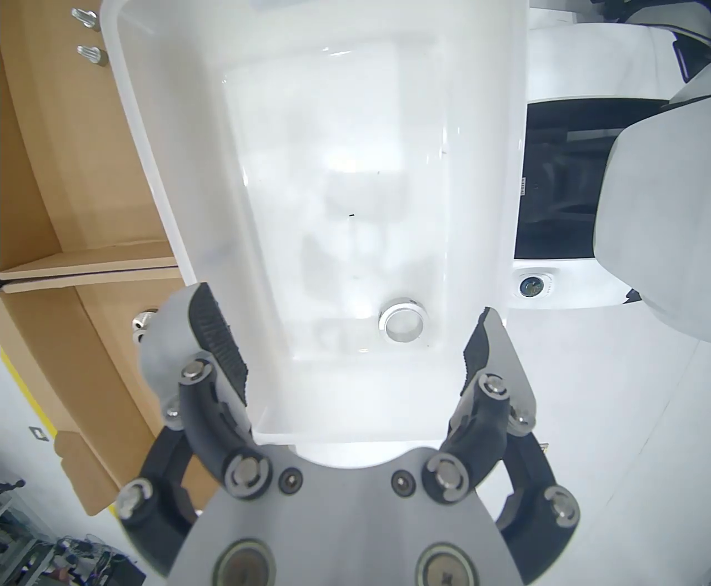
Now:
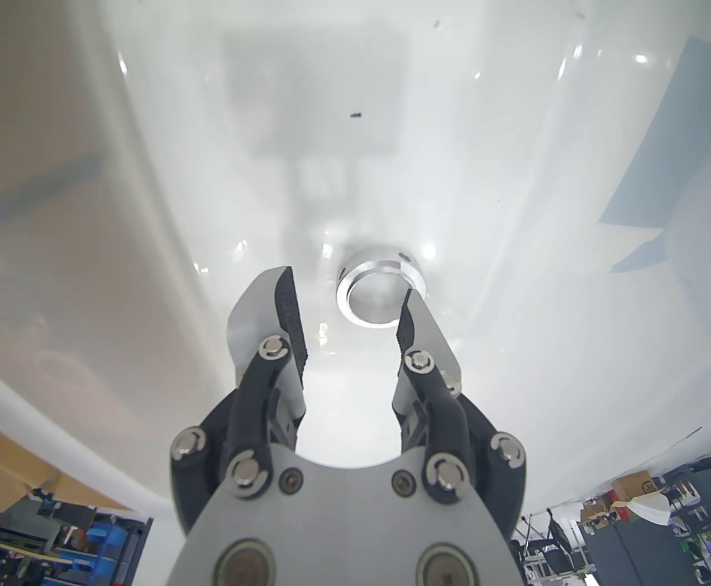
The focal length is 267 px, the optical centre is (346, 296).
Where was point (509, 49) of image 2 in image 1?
[413, 174]
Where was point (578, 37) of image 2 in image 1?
[447, 161]
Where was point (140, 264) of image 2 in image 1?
[248, 292]
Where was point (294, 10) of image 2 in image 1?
[319, 177]
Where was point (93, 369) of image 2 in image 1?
hidden
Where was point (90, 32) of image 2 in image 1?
[236, 191]
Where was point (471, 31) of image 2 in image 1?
[394, 171]
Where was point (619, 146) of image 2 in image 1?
[492, 203]
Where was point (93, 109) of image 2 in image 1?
[236, 221]
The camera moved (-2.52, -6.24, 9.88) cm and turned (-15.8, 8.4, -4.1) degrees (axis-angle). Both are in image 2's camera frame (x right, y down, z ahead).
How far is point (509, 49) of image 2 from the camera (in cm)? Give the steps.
Same point in image 1: (413, 174)
Lens distortion: too large to triangulate
Depth by eye ≈ 9.1 cm
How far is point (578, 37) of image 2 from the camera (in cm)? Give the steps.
Same point in image 1: (447, 161)
Lens distortion: too large to triangulate
Depth by eye ≈ 8.7 cm
